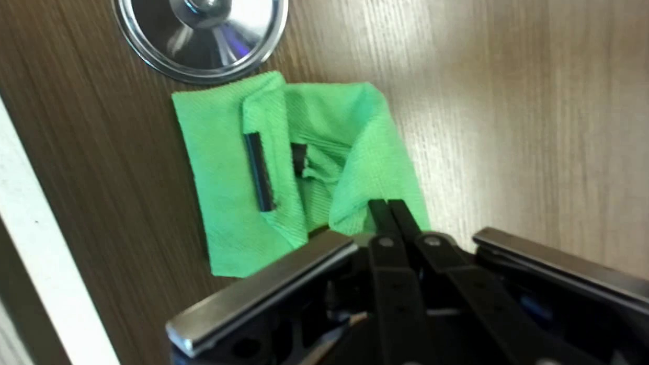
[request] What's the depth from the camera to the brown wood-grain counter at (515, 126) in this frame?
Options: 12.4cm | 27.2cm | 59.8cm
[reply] 27.2cm
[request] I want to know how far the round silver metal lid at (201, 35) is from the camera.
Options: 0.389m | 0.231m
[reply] 0.231m
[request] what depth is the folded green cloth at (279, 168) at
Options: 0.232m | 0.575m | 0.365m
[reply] 0.232m
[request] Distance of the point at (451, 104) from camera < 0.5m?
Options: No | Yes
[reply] Yes
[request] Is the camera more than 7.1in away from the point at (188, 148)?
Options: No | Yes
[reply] Yes
